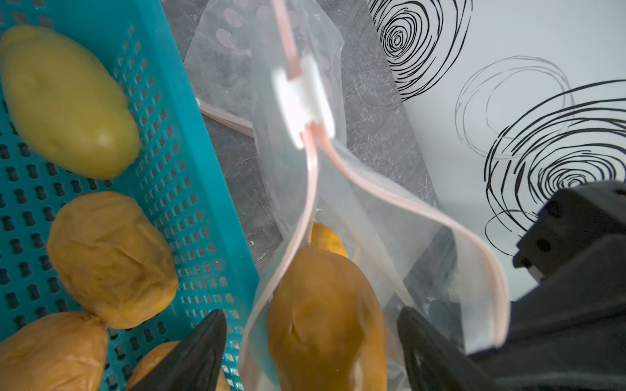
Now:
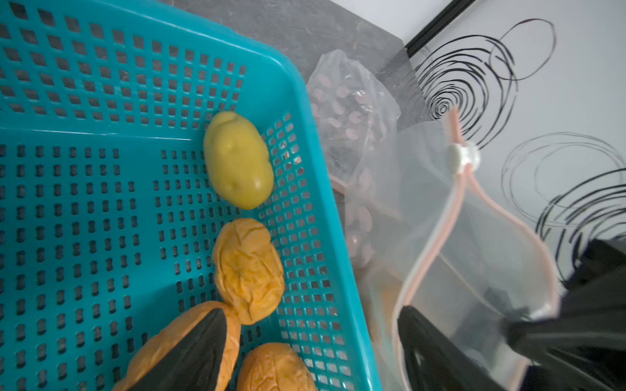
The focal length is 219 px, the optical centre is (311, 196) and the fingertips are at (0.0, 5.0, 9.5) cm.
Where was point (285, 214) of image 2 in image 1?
[162, 179]
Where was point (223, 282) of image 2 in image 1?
[70, 285]
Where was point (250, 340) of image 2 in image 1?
[150, 341]
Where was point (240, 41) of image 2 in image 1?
out of view
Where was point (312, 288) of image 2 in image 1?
[206, 273]
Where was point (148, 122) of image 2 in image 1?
out of view
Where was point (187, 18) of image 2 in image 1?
out of view
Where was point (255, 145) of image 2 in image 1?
[87, 79]
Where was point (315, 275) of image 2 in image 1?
[205, 255]
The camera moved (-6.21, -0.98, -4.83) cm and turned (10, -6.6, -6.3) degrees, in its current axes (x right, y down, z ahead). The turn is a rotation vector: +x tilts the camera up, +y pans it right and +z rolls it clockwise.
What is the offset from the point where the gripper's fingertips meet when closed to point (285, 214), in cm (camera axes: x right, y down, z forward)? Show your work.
Match in image 1: (162, 179)
Lens distortion: small
With the camera's turn undone = (162, 179) rotated by (-10, 6.6, 6.3) degrees = (197, 203)
Disparity in x = 197 − 285 = -88 px
Pixels from centre = 197 − 311 = -114 px
Depth = (focal length × move right − pixels from centre × move ahead) / disparity = (219 × (-6.21) − (-114) × (-4.83)) / (-88) = (-1359.99 − 550.62) / (-88) = -1910.61 / (-88) = 21.7 cm
Right of the camera ≈ -2.6 cm
Down from the camera ≈ 1.6 cm
Offset = (right, down, depth) − fingertips = (-2.6, 1.6, 21.7) − (0.0, 5.0, 9.5) = (-2.6, -3.4, 12.2) cm
Between the fingers? no
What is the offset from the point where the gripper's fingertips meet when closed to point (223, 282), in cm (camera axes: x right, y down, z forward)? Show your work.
Match in image 1: (70, 285)
Lens distortion: small
With the camera's turn undone = (70, 285) rotated by (-10, 6.6, 6.3) degrees = (95, 294)
Disparity in x = 95 − 223 = -128 px
Pixels from centre = 95 − 311 = -216 px
Depth = (focal length × move right − pixels from centre × move ahead) / disparity = (219 × (-6.21) − (-216) × (-4.83)) / (-128) = (-1359.99 − 1043.28) / (-128) = -2403.27 / (-128) = 18.8 cm
Right of the camera ≈ -7.5 cm
Down from the camera ≈ 6.9 cm
Offset = (right, down, depth) − fingertips = (-7.5, 6.9, 18.8) − (0.0, 5.0, 9.5) = (-7.5, 1.9, 9.3) cm
Between the fingers? no
